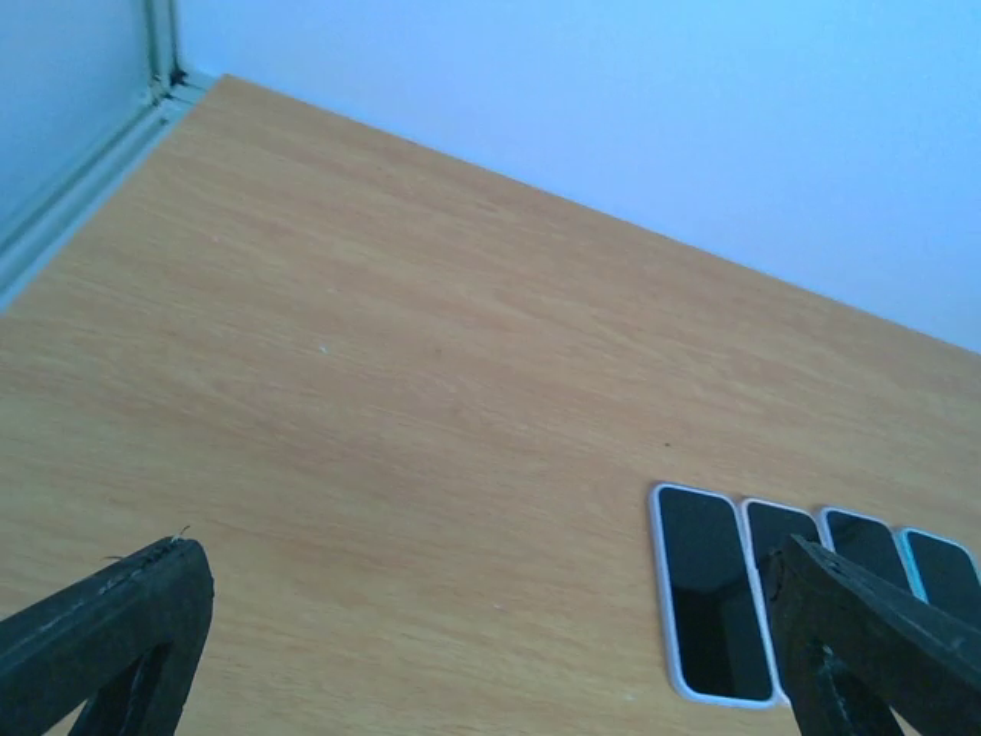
<question>Left of the end effector or right of it, where's the phone at 721,652?</question>
<answer>Right</answer>
<question>how far forward along the gripper's pointing direction is the phone at 721,652 relative to the finger tips</question>
<answer>Around 207 mm</answer>
<question>I'd like to know the vertical offset, gripper frame, from my fingers' line to the phone at 721,652.</question>
<answer>Down 278 mm</answer>
